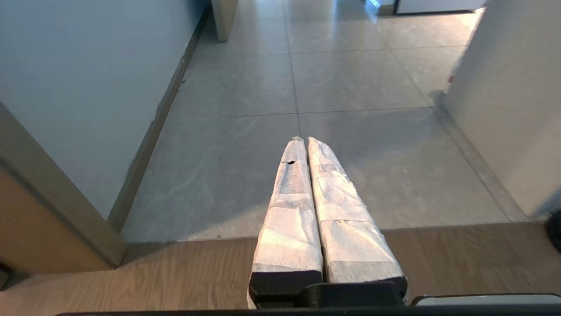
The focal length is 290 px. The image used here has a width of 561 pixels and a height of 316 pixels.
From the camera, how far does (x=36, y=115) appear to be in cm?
59.5

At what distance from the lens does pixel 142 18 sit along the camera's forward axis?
1124 millimetres

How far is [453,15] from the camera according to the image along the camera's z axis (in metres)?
2.09

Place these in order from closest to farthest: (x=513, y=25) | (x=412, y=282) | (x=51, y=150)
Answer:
(x=51, y=150)
(x=412, y=282)
(x=513, y=25)

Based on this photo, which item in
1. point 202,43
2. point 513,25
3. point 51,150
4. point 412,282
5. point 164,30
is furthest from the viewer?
point 202,43

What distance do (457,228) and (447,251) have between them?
0.10 metres

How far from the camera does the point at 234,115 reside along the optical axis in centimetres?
130.3

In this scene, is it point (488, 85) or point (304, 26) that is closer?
point (488, 85)

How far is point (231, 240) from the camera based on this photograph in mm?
856

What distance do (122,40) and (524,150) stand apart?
1336mm

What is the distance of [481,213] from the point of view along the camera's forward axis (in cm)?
89.1

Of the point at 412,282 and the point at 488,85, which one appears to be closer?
the point at 412,282

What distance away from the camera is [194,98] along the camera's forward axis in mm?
1408

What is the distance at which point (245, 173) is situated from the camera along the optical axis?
1.05m

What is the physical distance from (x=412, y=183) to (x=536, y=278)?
0.40m

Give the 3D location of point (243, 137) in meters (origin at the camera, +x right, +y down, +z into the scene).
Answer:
(-0.155, -0.104, 1.190)

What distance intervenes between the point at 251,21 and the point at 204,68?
746 mm

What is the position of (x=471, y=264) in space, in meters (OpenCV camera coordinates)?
(0.520, 0.280, 0.777)

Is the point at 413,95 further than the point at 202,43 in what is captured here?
No

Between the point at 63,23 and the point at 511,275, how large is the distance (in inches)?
51.28

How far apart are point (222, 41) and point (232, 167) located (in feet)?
3.81

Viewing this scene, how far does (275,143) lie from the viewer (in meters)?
1.16

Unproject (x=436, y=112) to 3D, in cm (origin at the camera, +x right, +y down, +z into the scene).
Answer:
(69.1, -22.1, 126.9)
